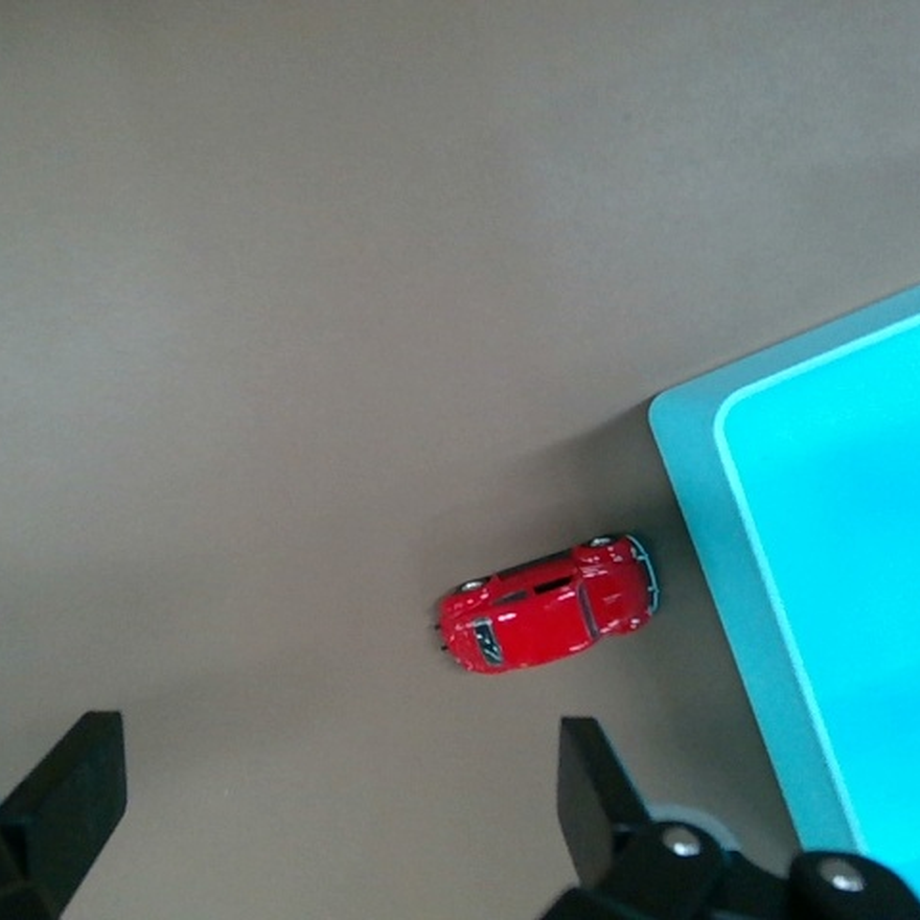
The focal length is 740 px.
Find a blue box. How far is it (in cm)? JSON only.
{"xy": [838, 459], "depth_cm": 37.9}
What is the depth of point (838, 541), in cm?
38.6
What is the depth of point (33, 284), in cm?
35.4
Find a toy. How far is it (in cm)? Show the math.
Position in the image: (539, 612)
Endpoints: (442, 644), (655, 572)
Size in pixels = sqrt((655 - 442)^2 + (644 - 572)^2) = 225 px
Physical size ≈ 11.2 cm
Depth = focal length * physical size / size in pixels = 740 * 11.2 / 225 = 36.8 cm
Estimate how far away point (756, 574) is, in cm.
29.9
